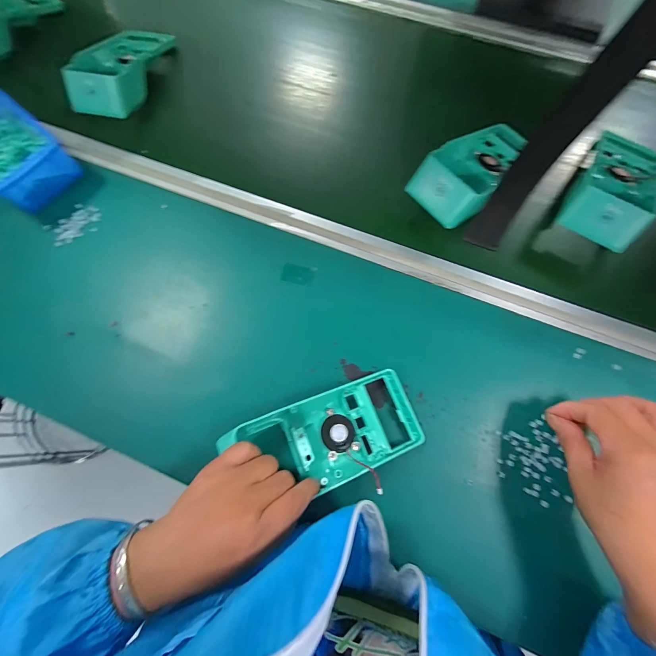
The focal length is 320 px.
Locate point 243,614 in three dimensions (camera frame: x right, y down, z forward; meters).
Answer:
(-0.049, 0.164, 0.182)

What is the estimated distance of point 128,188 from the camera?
0.405m

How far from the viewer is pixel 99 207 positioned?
41.2 cm

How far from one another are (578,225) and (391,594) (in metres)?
0.436

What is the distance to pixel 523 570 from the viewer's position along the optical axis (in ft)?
0.945

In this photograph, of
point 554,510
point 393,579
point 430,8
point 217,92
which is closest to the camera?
point 393,579

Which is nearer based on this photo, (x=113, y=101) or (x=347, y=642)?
(x=347, y=642)

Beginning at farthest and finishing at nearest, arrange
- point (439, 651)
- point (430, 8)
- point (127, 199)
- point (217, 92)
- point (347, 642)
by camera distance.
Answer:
1. point (217, 92)
2. point (430, 8)
3. point (127, 199)
4. point (347, 642)
5. point (439, 651)

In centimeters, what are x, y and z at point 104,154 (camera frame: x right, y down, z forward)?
(-30.4, -23.5, 43.0)

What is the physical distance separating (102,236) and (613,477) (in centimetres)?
58.0

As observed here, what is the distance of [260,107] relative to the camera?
0.973 meters

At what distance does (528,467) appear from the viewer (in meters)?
0.311

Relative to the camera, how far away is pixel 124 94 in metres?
0.432

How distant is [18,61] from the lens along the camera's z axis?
562mm

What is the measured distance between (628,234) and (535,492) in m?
0.303

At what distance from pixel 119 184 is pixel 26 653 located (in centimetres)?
44.9

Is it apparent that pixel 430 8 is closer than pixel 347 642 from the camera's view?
No

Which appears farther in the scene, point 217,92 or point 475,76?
point 217,92

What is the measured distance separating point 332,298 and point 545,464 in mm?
327

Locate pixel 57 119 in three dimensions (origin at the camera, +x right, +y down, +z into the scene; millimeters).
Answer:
(-552, -426, 647)

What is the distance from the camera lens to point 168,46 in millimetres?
487

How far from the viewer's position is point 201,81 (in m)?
0.879

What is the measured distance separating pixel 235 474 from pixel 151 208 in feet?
1.130
